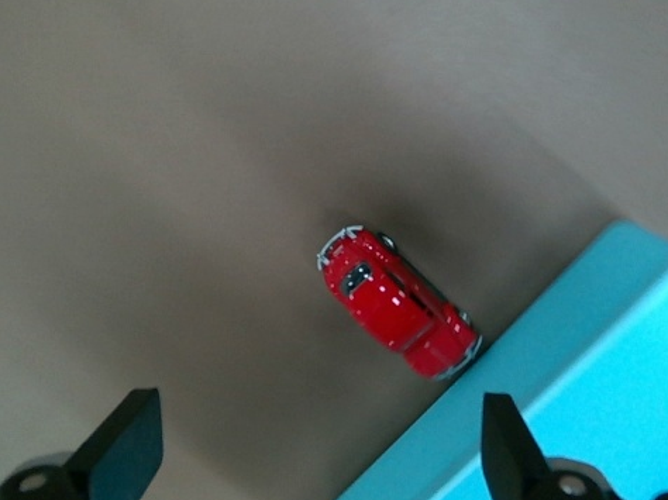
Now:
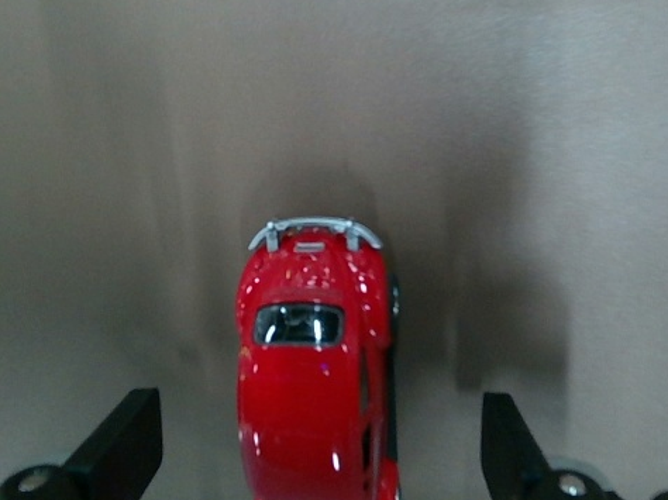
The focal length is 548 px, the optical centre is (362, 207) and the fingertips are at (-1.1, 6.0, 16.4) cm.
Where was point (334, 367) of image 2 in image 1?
[380, 283]
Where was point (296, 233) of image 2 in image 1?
[330, 249]
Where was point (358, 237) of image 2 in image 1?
[352, 231]
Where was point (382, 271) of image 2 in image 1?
[371, 235]
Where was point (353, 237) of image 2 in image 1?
[350, 233]
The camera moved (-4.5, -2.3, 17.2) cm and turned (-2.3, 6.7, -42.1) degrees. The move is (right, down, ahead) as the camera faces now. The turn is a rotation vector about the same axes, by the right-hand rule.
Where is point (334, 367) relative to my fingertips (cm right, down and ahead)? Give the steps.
In image 1: (380, 283)
Lens distortion: small
With the camera's turn undone = (380, 283) rotated by (2.3, -6.7, 42.1) degrees = (273, 233)
Disparity in y = 233 − 367 = -134 px
Pixels from centre = 233 − 207 = 26 px
Depth = (focal length × move down − pixels from centre × move ahead) ÷ disparity = (548 × (-2.3) − 26 × 17.2) ÷ (-134) = (-1260.4 − 447.2) ÷ (-134) = -1707.6 ÷ (-134) = 12.7 cm
Right of the camera = (x − centre x) × depth ÷ focal length = (334 − 362) × 12.7 ÷ 548 = -0.6 cm
Down from the camera = (y − centre y) × depth ÷ focal length = (367 − 207) × 12.7 ÷ 548 = 3.7 cm
Offset = (right, down, depth) − fingertips = (-0.6, 3.7, 12.7) − (-1.1, 6.0, 16.4) = (0.5, -2.3, -3.7) cm
Is that point where the fingertips would close? no
